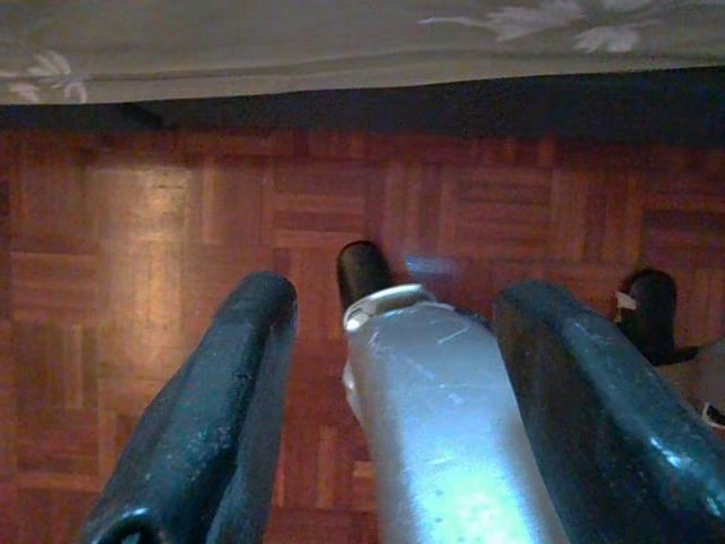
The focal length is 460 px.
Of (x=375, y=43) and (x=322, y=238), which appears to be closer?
(x=375, y=43)

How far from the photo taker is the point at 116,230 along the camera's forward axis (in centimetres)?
64.2

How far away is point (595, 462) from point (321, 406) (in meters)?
0.625

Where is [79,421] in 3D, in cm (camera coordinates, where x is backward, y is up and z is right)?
(-66.6, -22.0, -41.4)

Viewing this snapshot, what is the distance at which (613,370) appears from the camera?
0.214ft

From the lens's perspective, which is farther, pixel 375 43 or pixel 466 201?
pixel 466 201

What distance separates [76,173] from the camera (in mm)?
637

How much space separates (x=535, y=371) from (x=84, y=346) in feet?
2.374

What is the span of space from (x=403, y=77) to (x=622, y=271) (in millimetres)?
459

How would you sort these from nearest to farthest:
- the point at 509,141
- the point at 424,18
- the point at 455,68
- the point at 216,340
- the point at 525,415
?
the point at 216,340 < the point at 525,415 < the point at 424,18 < the point at 455,68 < the point at 509,141

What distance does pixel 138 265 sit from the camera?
0.646m

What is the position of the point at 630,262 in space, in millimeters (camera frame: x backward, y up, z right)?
(-638, 11, 369)

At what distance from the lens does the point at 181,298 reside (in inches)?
25.51

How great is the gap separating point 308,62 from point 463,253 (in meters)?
0.379

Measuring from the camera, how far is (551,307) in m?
0.083

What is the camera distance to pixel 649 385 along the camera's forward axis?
6.3cm

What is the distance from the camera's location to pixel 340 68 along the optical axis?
1.125ft

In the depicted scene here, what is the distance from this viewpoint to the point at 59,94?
39.9cm

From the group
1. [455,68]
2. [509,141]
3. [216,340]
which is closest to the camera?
[216,340]

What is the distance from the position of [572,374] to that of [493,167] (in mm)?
603

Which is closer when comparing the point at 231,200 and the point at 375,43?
the point at 375,43

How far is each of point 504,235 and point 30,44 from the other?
54.5 cm

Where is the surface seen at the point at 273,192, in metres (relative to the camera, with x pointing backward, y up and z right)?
(-0.638, 0.108, -0.126)
